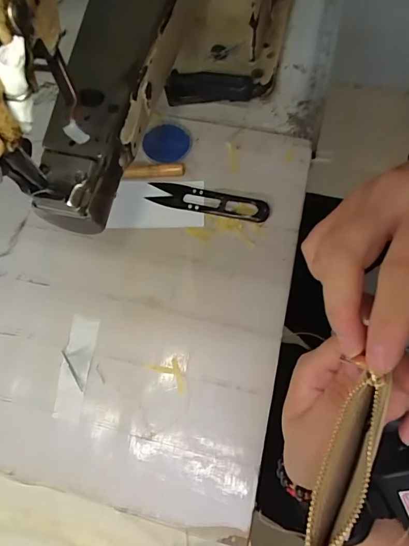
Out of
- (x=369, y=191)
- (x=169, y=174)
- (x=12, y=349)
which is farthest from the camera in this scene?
(x=169, y=174)

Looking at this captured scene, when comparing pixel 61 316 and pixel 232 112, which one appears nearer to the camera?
pixel 61 316

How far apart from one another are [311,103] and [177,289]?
0.256 meters

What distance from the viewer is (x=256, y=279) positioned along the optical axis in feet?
1.202

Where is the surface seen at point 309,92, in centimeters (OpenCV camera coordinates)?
(11.6, -19.9, 42.9)

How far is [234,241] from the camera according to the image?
37.4 cm

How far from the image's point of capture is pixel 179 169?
0.385 metres

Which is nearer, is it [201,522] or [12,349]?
[201,522]

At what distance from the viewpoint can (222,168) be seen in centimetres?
39.3

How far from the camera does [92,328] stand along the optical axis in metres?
0.345

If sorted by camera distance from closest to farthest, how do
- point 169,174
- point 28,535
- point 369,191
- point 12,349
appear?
point 369,191, point 28,535, point 12,349, point 169,174

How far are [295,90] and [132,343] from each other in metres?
0.313

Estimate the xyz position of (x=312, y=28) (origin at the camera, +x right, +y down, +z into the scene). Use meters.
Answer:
(0.168, -0.381, 0.607)

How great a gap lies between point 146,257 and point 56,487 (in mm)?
203

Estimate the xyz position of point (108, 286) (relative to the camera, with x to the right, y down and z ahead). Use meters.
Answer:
(-0.088, 0.013, 0.356)

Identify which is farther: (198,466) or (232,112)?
(232,112)

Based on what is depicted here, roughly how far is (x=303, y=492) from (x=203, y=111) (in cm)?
35.9

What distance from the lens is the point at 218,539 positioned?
29.7 centimetres

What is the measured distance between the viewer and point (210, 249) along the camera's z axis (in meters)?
0.370

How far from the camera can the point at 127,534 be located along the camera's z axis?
0.298 m

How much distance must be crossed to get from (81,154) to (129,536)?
280 mm

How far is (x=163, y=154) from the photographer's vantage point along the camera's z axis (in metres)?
0.395

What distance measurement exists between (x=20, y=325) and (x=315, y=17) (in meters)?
0.601
